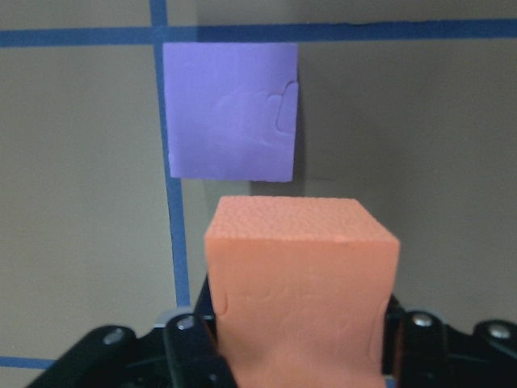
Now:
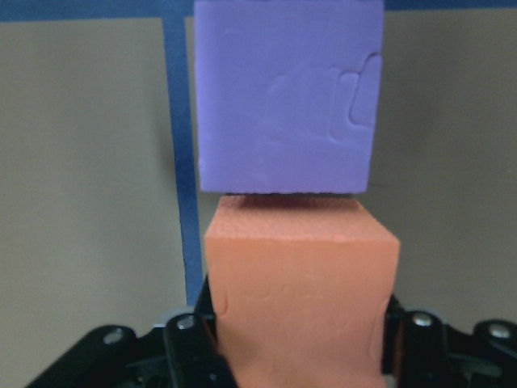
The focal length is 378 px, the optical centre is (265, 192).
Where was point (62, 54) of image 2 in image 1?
[78, 71]
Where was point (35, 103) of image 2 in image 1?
[56, 108]
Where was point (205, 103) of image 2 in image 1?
[172, 115]
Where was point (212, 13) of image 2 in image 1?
[176, 52]
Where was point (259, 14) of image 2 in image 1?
[209, 53]
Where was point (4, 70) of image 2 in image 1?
[34, 83]
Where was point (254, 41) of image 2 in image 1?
[205, 72]
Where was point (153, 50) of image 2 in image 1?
[147, 69]
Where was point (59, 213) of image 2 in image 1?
[74, 195]
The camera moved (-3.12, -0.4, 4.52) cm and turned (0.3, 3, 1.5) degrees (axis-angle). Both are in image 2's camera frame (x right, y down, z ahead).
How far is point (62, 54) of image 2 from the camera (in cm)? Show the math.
Same point in image 1: (78, 71)
Lens distortion: small
Corrected for the turn = (78, 71) rotated by (-0.3, -3, -1.5) degrees = (50, 75)
Parallax in y = 75 - 54 = 21 px
Pixels from centre = 75 - 192 = -117 px
Depth = (focal length × move down - pixels from centre × move ahead) / parallax = (378 × (-0.4) - (-117) × 4.52) / 21 = (-151.2 - (-528.84)) / 21 = 377.64 / 21 = 18.0 cm
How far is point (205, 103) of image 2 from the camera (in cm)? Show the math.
Same point in image 1: (172, 115)
Lens distortion: small
Corrected for the turn = (172, 115) rotated by (-0.3, -3, -1.5) degrees = (149, 119)
Parallax in x = 149 - 205 = -56 px
Pixels from centre = 149 - 265 = -116 px
Depth = (focal length × move right - pixels from centre × move ahead) / parallax = (378 × (-3.12) - (-116) × 4.52) / (-56) = (-1179.36 - (-524.32)) / (-56) = -655.04 / (-56) = 11.7 cm
